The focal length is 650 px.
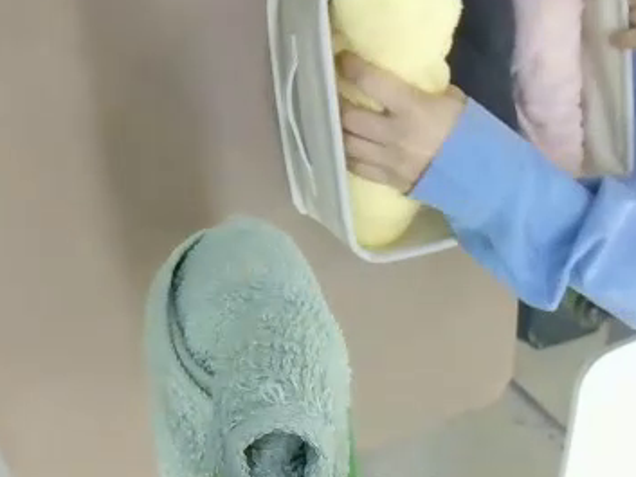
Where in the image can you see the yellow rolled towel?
(388,62)

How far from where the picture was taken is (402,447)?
81.32 inches

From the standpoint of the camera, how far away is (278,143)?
583 mm

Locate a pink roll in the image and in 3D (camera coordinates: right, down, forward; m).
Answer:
(545, 62), at (0.205, -0.159, 0.552)

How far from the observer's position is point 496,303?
739mm

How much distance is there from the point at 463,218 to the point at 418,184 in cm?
4.2

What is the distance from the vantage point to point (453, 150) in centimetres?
43.9

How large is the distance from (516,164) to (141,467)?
1.605 ft

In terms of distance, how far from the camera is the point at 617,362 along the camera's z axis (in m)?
0.878

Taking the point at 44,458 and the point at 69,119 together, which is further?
the point at 44,458

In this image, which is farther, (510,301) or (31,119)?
(510,301)

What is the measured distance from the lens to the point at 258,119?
57.0cm

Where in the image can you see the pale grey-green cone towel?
(244, 368)

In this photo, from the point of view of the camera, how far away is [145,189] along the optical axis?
0.557 m

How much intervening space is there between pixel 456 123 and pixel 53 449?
1.645 ft

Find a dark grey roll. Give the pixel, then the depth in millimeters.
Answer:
(481, 42), 530 millimeters

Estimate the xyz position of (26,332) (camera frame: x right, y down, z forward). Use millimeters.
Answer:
(-270, 85, 561)

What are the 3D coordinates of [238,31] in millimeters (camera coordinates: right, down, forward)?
(-65, -177, 536)

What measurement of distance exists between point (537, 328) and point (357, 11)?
120.0 centimetres

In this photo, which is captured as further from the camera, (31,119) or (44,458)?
(44,458)

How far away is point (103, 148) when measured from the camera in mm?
532
